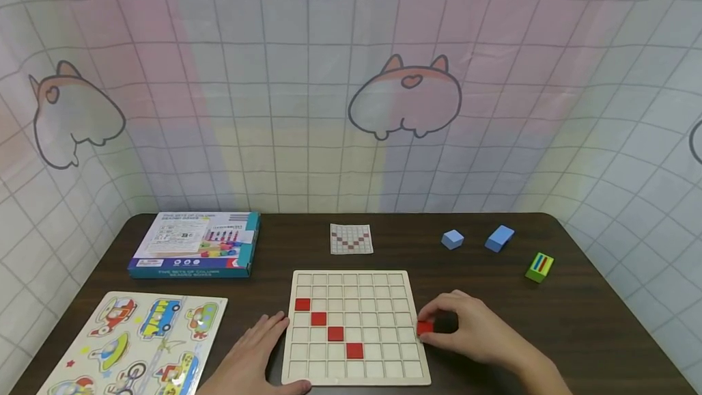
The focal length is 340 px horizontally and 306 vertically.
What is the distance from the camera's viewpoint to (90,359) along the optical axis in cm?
51.8

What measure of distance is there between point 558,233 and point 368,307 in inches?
20.19

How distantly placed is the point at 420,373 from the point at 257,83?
0.587 m

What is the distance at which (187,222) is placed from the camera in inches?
28.62

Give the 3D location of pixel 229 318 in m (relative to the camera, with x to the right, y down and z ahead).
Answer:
(-0.213, 0.234, 0.586)

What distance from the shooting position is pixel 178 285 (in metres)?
0.632

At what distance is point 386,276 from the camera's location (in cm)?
67.2

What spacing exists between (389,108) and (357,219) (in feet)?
0.987

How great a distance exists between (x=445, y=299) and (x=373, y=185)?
1.053 feet

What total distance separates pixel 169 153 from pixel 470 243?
676 mm

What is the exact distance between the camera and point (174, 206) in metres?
0.787

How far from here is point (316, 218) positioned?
79.9cm

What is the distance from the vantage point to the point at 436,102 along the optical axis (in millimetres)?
633

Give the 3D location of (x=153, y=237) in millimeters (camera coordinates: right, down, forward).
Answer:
(-411, 92, 687)

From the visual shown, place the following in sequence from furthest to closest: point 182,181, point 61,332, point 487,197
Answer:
point 487,197, point 182,181, point 61,332

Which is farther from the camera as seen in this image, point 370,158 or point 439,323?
point 370,158

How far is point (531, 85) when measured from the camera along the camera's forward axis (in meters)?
0.609

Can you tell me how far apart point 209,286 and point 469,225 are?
58.4 centimetres

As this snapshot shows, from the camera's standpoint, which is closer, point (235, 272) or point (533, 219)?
point (235, 272)

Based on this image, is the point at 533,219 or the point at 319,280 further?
the point at 533,219

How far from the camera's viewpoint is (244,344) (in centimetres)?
50.8

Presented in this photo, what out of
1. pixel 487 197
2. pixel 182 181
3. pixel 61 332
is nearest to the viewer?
pixel 61 332

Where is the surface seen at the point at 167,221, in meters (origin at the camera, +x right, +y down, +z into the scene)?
(-0.404, 0.058, 0.725)
